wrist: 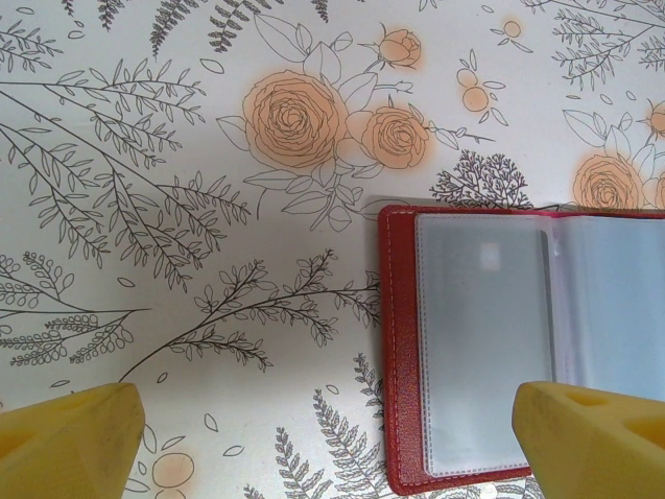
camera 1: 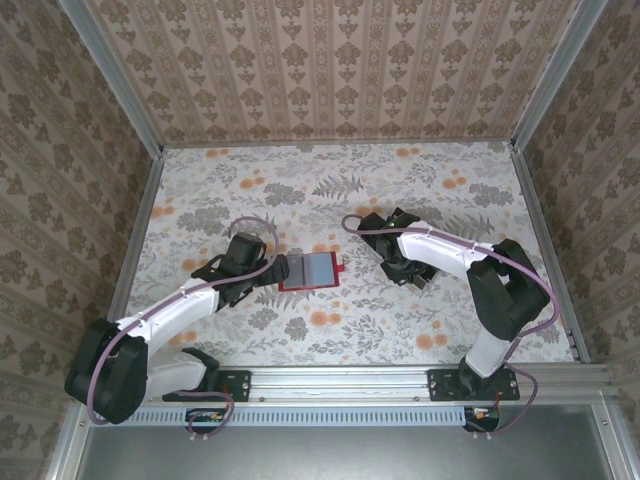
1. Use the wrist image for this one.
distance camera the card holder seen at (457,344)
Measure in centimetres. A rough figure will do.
Maybe 16 centimeters.
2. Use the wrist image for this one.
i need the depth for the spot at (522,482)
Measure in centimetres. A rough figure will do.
16 centimeters, roughly.
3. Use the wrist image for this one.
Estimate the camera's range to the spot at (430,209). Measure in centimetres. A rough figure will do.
Maybe 16 centimeters.
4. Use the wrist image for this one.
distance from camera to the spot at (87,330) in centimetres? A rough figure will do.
13 centimeters.
